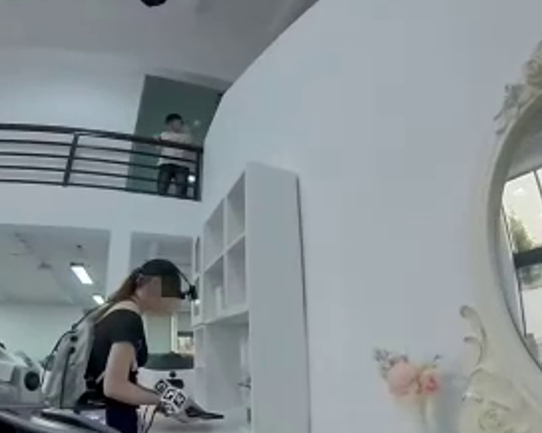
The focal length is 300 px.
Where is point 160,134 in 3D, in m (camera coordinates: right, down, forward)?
(-1.542, -1.199, 4.263)

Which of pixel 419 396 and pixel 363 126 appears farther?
pixel 363 126

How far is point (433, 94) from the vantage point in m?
0.777

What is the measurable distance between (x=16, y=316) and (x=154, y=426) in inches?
185.22

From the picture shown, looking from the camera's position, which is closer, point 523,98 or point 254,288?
point 523,98

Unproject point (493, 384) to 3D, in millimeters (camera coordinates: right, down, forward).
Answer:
(430, 290, 432)

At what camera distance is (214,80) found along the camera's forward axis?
15.918 ft

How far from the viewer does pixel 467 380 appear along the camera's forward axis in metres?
0.486

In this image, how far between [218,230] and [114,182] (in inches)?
102.04

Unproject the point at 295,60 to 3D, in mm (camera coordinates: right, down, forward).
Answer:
(140, -908, 1756)

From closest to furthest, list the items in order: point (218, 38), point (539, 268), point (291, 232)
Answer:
1. point (539, 268)
2. point (291, 232)
3. point (218, 38)

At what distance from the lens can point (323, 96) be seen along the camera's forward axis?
53.77 inches

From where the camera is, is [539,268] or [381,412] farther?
[381,412]

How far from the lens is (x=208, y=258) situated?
1758 millimetres

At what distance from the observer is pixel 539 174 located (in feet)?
1.627

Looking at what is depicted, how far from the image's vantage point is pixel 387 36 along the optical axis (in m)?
1.003

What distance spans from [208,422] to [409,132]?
4.651 feet

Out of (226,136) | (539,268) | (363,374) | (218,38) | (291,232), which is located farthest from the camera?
(218,38)

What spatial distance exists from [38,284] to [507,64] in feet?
19.104

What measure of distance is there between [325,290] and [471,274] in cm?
59.4

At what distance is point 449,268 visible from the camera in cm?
63.1

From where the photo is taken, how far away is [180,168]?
4153 mm

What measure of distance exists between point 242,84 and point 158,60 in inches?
94.80
